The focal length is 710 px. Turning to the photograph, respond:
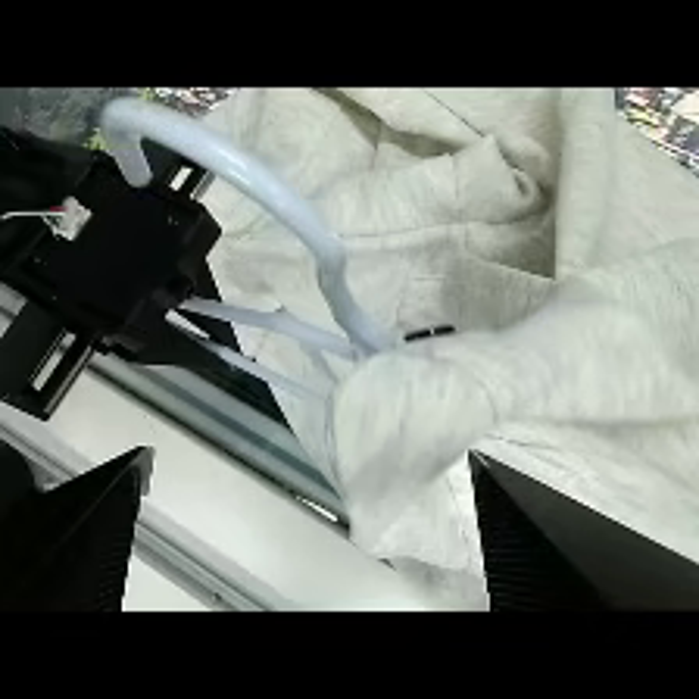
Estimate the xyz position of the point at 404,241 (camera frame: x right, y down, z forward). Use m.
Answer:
(0.069, -0.100, 0.489)

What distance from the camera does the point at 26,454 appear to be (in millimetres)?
630

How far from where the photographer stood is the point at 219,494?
572 millimetres

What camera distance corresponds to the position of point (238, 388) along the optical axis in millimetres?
551

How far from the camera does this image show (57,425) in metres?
0.62

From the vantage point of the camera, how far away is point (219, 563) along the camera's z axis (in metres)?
0.58

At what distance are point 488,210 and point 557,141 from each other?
5.8cm

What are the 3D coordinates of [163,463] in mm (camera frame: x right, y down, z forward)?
(-114, 62, 588)

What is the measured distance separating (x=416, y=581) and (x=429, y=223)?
0.829 feet

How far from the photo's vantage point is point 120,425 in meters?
0.60

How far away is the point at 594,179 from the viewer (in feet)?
1.42

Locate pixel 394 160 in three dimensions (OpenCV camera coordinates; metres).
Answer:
(0.064, -0.159, 0.501)

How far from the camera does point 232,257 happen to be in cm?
52.7

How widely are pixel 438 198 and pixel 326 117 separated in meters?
0.11

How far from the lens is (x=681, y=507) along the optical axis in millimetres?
432

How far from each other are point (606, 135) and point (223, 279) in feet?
0.89

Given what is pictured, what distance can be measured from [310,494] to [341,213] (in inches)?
8.20

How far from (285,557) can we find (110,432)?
0.18 metres
